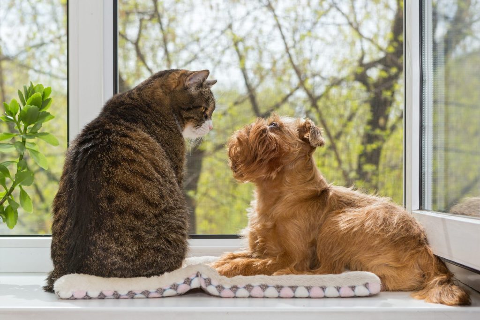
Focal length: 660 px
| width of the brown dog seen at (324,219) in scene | 18.1 cm |
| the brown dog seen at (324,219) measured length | 50.2 cm |
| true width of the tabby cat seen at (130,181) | 22.7 cm |
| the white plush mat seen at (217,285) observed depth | 110.3 cm |
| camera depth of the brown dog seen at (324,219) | 119.6 cm |
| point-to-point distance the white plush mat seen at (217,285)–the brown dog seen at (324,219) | 23.6 cm |
